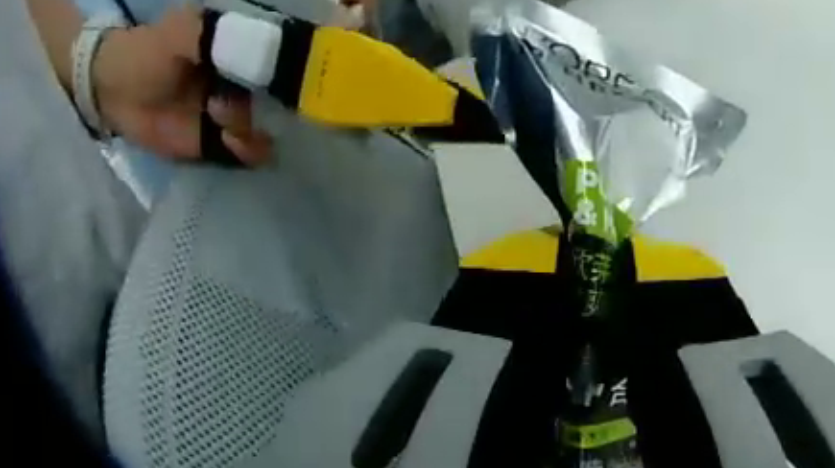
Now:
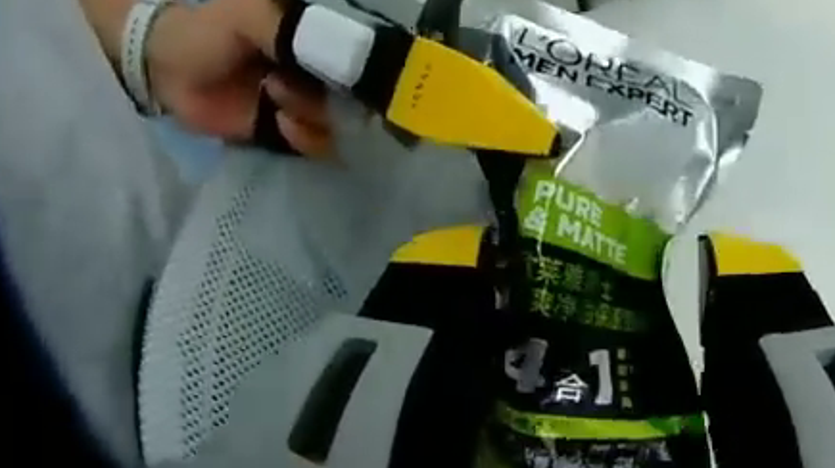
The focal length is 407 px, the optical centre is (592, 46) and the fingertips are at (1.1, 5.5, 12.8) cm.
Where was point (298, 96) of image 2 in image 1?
[233, 110]
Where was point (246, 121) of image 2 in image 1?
[191, 138]
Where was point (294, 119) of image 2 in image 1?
[236, 134]
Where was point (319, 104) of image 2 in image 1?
[247, 112]
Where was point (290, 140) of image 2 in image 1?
[237, 155]
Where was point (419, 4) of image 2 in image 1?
[333, 5]
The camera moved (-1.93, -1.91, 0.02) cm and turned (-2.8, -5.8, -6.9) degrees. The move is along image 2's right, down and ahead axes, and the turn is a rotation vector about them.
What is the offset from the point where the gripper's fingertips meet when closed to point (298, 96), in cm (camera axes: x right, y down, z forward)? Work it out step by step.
Match in image 1: (233, 110)
Lens distortion: too large to triangulate
Depth: about 14.4 cm
Right of the camera: about -12.9 cm
Down from the camera: about 2.2 cm
From the fingertips = (right, down, depth) - fingertips = (-12.9, 2.2, 14.4) - (1.1, 5.5, 12.8) = (-14.0, -3.3, 1.6) cm
If I closed now, would that point be between the fingertips? no
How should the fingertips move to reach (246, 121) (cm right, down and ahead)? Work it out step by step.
Match in image 1: (191, 138)
Lens distortion: too large to triangulate
Depth: about 14.4 cm
Right of the camera: about -17.1 cm
Down from the camera: about 3.7 cm
From the fingertips = (right, down, depth) - fingertips = (-17.1, 3.7, 14.4) - (1.1, 5.5, 12.8) = (-18.2, -1.8, 1.6) cm
If I closed now, would that point be between the fingertips? no
